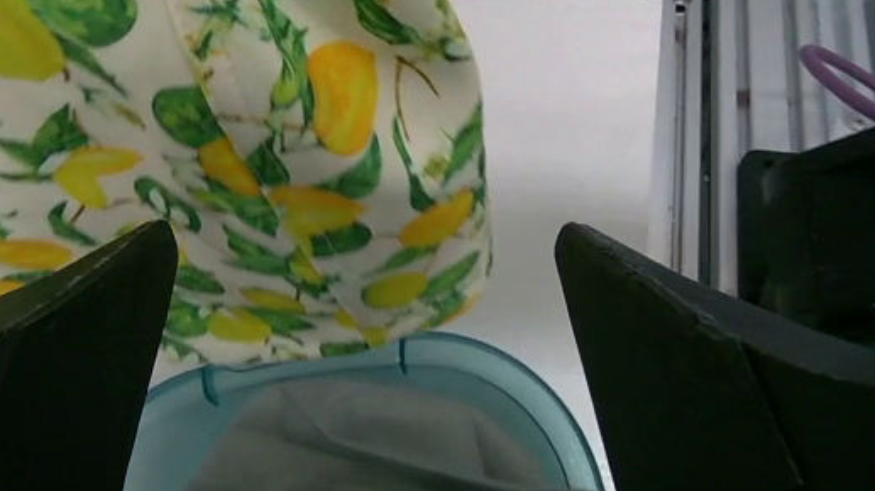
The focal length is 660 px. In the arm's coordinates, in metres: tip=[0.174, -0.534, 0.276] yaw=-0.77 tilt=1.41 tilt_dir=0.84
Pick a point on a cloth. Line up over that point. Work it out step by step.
Cloth: at (330, 468)
Where the gripper would land: (446, 391)
Offset right in the picture ≈ -0.049 m
Offset up in the picture ≈ -0.030 m
Picture right, in the arm's axes = (cos(yaw), sin(yaw)) = (cos(-0.77), sin(-0.77)) = (0.718, -0.696)
Picture up, in the arm's axes = (-sin(yaw), cos(yaw)) = (0.696, 0.718)
Move = offset right × picture right + offset up × picture up = -0.049 × (0.718, -0.696) + (-0.030) × (0.696, 0.718) = (-0.056, 0.013) m
Target = tip + move = (0.174, -0.534) + (-0.056, 0.013) = (0.118, -0.521) m
Distance to move = √((-0.056)² + 0.013²) = 0.057 m
Lined up before moving (within 0.02 m)? 0.057 ≥ 0.02, so no
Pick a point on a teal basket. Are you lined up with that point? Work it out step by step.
Teal basket: at (192, 408)
Where the gripper would land: (446, 391)
Offset right in the picture ≈ -0.128 m
Offset up in the picture ≈ 0.000 m
Picture right, in the arm's axes = (cos(yaw), sin(yaw)) = (cos(-0.77), sin(-0.77)) = (0.718, -0.696)
Picture up, in the arm's axes = (-sin(yaw), cos(yaw)) = (0.696, 0.718)
Move = offset right × picture right + offset up × picture up = -0.128 × (0.718, -0.696) + 0.000 × (0.696, 0.718) = (-0.092, 0.089) m
Target = tip + move = (0.174, -0.534) + (-0.092, 0.089) = (0.082, -0.445) m
Distance to move = √((-0.092)² + 0.089²) = 0.128 m
Lined up (within 0.02 m)? 0.128 ≥ 0.02, so no
